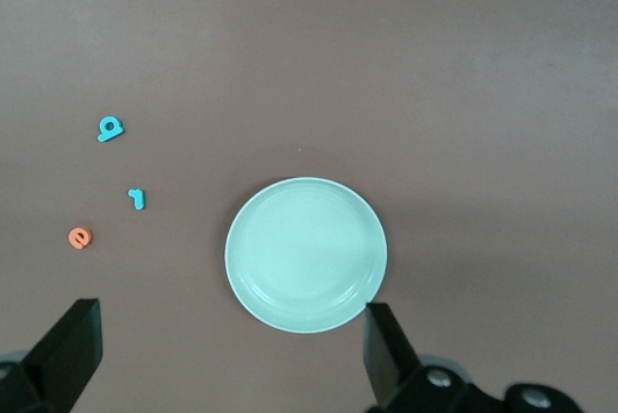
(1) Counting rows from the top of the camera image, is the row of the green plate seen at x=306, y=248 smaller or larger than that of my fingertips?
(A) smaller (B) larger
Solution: (A)
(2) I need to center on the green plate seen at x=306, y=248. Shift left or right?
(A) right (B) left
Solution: (A)
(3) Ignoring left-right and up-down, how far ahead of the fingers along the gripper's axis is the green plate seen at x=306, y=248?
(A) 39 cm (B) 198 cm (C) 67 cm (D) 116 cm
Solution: (A)
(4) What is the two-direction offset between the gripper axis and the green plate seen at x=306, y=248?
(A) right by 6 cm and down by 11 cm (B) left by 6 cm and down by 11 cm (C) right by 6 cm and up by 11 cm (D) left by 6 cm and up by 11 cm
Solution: (A)
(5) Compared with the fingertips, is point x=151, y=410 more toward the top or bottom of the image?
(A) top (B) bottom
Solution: (B)
